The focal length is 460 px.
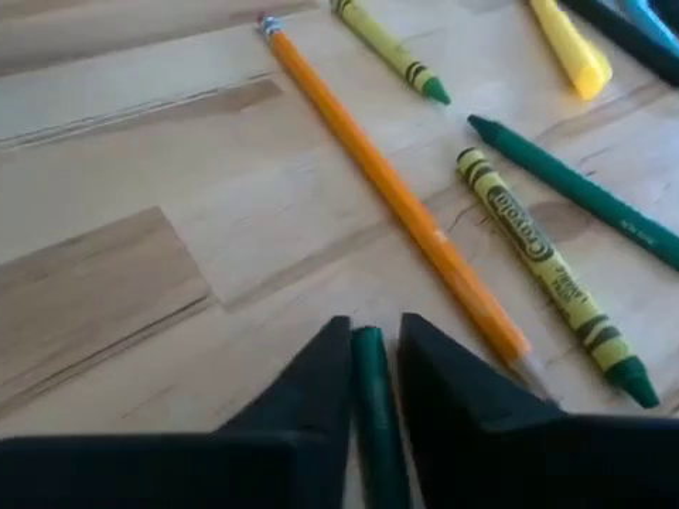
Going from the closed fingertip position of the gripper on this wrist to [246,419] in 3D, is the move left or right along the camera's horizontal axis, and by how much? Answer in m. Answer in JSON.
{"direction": "left", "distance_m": 0.020}

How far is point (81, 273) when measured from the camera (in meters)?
0.106

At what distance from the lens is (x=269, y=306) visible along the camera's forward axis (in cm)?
10.7

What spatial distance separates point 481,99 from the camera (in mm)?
159

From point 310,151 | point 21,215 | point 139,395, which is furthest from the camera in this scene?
point 310,151

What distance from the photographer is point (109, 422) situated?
0.290 ft

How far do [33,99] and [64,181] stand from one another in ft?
0.123

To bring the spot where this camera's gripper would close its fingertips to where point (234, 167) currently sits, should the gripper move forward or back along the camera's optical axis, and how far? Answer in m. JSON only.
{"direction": "forward", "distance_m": 0.020}

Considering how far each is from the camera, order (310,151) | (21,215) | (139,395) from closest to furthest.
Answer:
(139,395) → (21,215) → (310,151)

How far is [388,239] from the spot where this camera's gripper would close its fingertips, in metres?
0.024

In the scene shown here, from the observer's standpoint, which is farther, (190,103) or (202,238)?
(190,103)

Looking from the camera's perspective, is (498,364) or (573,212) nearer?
(498,364)

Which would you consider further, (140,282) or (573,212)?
(573,212)

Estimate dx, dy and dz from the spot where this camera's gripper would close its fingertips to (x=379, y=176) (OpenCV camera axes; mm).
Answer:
(4, -41, 19)

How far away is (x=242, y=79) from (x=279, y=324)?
90 mm

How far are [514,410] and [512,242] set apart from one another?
62 millimetres

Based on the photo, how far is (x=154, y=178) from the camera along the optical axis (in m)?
0.124

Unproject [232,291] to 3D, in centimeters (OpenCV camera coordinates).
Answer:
(-2.5, 0.9, 10.8)

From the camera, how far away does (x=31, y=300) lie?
10.1 centimetres

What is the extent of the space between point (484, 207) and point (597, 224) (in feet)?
0.102

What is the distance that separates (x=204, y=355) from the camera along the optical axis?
3.87 inches

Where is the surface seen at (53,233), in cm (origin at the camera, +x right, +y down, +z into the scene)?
(-7.1, -0.5, 11.1)

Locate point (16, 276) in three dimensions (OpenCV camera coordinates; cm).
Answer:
(-7.5, 0.5, 10.4)

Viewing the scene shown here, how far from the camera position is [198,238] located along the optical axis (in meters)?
0.115

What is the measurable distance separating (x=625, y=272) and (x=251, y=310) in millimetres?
93

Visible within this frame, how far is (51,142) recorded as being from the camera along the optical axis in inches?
5.03

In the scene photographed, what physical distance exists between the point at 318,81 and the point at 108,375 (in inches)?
4.17
